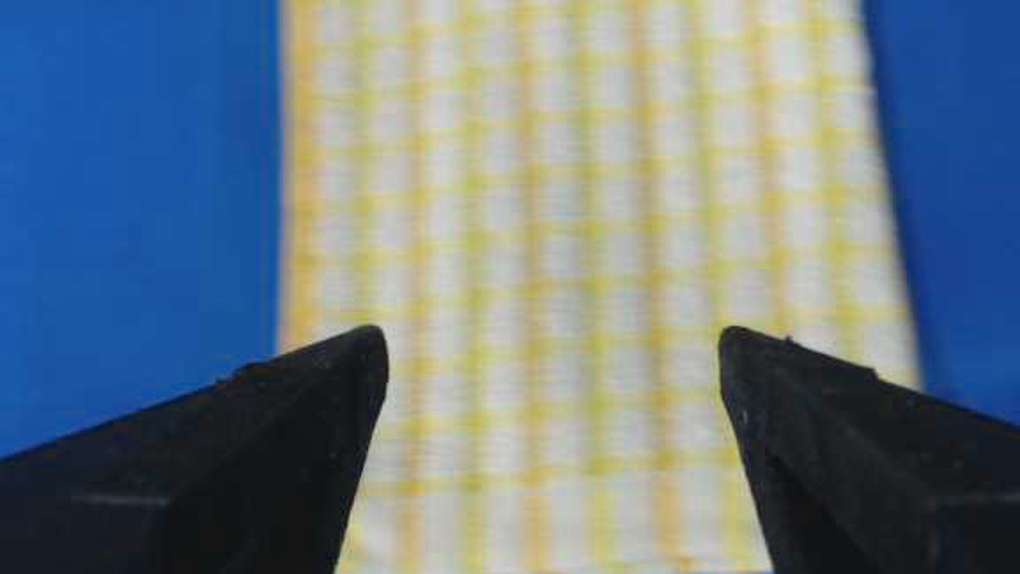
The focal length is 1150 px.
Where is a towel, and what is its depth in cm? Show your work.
Pixel: (585, 211)
Endpoints: (286, 231), (892, 226)
Span in the image = √((892 − 286)² + (231 − 226)²) = 606 px
True span ≈ 13.9 cm
Depth = focal length × true span / span in the image = 1150 × 13.9 / 606 = 26.4 cm
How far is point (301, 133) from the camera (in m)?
0.28
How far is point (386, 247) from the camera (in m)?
0.27
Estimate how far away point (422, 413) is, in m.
0.26
